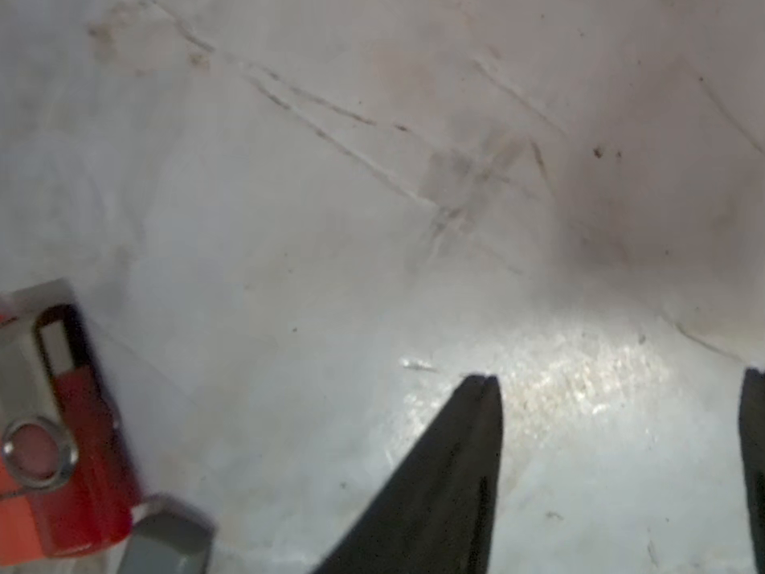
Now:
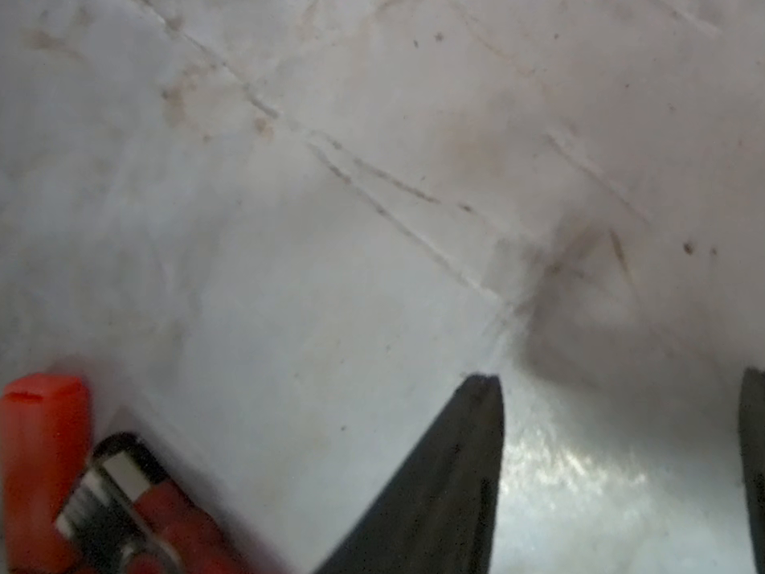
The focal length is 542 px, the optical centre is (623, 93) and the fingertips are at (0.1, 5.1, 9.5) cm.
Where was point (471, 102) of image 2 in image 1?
[402, 33]
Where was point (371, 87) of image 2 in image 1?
[306, 20]
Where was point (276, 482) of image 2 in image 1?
[233, 385]
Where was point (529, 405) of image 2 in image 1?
[462, 295]
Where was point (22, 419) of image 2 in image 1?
out of view
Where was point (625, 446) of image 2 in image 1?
[546, 323]
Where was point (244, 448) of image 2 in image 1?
[199, 358]
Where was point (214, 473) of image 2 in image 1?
[169, 383]
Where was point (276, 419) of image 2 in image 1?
[229, 328]
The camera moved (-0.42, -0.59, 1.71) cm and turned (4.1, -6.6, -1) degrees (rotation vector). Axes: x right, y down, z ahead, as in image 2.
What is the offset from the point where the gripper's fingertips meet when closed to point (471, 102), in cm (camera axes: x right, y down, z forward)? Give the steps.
Same point in image 1: (402, 33)
Lens distortion: small, but non-square pixels can throw off triangulation
Depth by eye ≈ 10.6 cm
Right of the camera = (x − centre x) × depth / focal length = (471 − 623) × 10.6 / 542 = -3.0 cm
Down from the camera = (y − centre y) × depth / focal length = (102 − 93) × 10.6 / 542 = 0.2 cm
Offset = (right, down, depth) − fingertips = (-3.0, 0.2, 10.6) − (0.1, 5.1, 9.5) = (-3.1, -4.9, 1.1) cm
Would the fingertips close on that exact spot? no
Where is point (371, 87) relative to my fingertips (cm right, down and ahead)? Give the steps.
Same point in image 1: (306, 20)
Lens distortion: small, but non-square pixels can throw off triangulation
Depth by eye ≈ 11.0 cm
Right of the camera = (x − centre x) × depth / focal length = (371 − 623) × 11.0 / 542 = -5.1 cm
Down from the camera = (y − centre y) × depth / focal length = (87 − 93) × 11.0 / 542 = -0.1 cm
Offset = (right, down, depth) − fingertips = (-5.1, -0.1, 11.0) − (0.1, 5.1, 9.5) = (-5.2, -5.2, 1.5) cm
Would the fingertips close on that exact spot? no
